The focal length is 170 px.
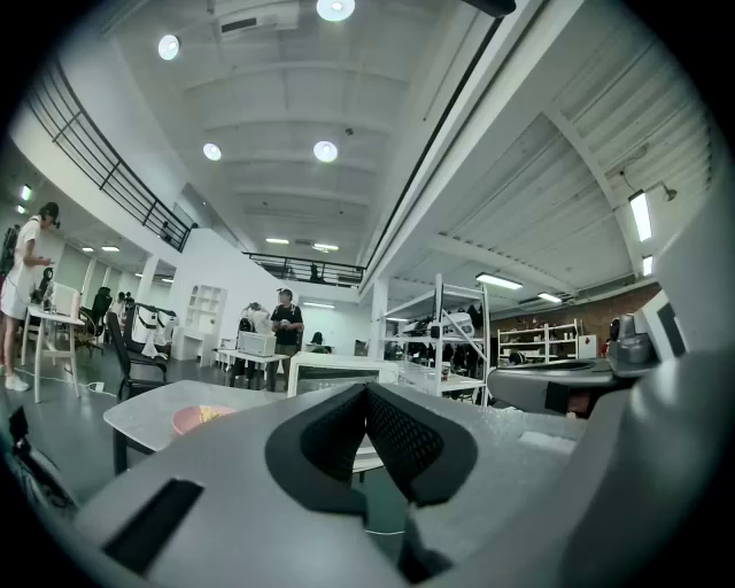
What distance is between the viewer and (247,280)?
11.999 ft

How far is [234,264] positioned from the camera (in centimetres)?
361.8

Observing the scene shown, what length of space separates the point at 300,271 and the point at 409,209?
4.49m

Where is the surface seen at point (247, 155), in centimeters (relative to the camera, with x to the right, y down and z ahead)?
(-317.5, -372.9, 330.4)

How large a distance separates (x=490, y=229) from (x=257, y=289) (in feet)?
15.33

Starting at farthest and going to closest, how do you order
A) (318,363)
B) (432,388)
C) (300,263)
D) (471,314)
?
(300,263) → (471,314) → (432,388) → (318,363)

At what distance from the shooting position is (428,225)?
1.78 metres

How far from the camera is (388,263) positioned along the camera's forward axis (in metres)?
2.84

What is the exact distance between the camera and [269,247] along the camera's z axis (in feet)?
20.47

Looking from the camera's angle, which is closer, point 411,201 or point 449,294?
point 449,294

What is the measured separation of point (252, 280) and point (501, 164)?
4.81 metres

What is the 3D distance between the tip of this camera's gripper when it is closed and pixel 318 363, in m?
0.55

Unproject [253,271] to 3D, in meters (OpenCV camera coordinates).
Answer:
(-2.762, -0.580, 3.757)

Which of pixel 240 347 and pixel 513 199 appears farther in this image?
pixel 240 347

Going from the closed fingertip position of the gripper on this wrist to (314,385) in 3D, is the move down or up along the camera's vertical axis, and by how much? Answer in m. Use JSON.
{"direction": "down", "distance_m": 0.290}

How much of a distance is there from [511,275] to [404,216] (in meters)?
2.60

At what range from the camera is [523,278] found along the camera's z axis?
2.89 metres

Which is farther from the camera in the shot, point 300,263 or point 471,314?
point 300,263

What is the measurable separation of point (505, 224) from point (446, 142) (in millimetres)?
1444

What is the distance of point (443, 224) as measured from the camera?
6.854ft

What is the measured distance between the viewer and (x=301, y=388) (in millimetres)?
587

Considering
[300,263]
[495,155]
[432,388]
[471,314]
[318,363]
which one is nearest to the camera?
[318,363]

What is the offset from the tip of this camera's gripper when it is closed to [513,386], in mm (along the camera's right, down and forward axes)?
(99, 13, -15)

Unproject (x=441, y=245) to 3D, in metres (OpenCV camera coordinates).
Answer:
(1.061, -0.716, 2.301)

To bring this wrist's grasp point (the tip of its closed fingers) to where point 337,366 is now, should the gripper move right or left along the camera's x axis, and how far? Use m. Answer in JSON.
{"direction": "left", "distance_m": 0.119}

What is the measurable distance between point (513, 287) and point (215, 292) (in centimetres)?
641.2

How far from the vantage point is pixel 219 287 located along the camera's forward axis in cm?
339.2
